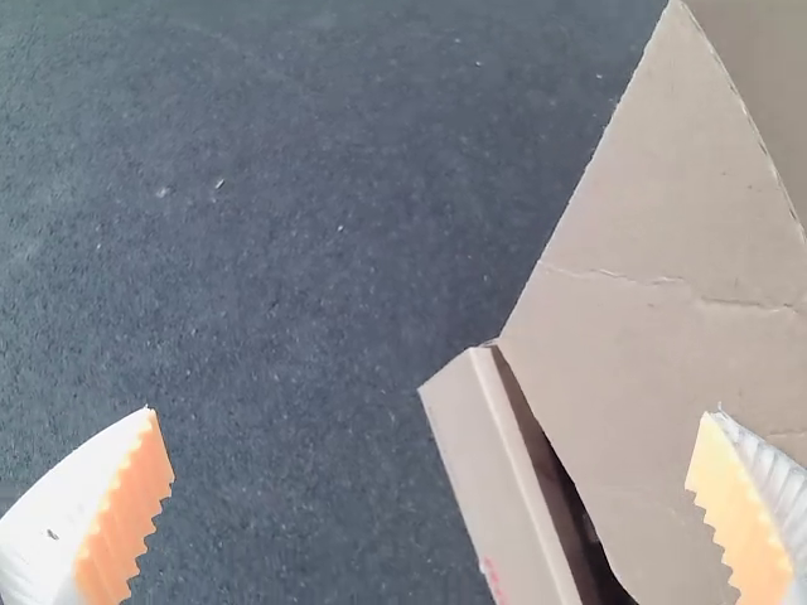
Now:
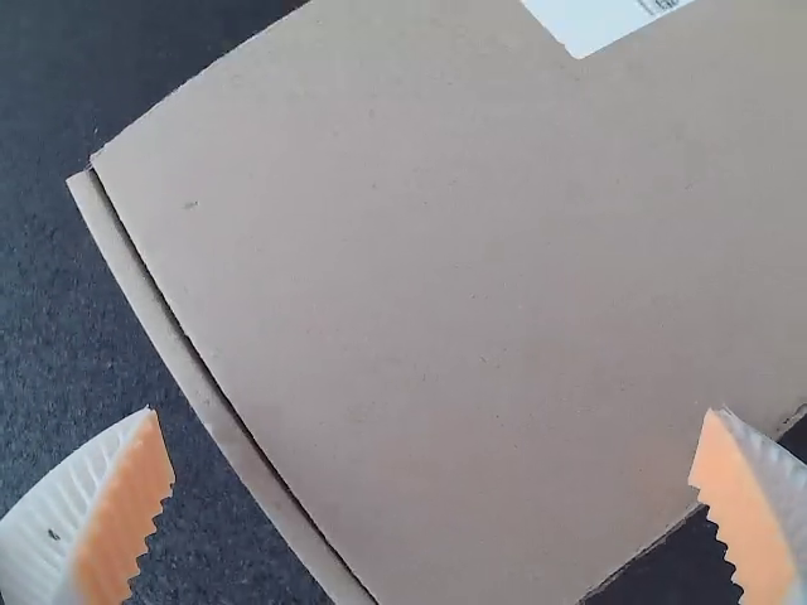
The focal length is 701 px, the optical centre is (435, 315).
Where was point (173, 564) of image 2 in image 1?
out of view
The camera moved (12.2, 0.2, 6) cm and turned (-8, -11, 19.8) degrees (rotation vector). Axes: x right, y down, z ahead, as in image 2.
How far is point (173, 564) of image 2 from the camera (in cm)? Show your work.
Same point in image 1: out of view, so can't triangulate
Estimated depth ≈ 19.7 cm
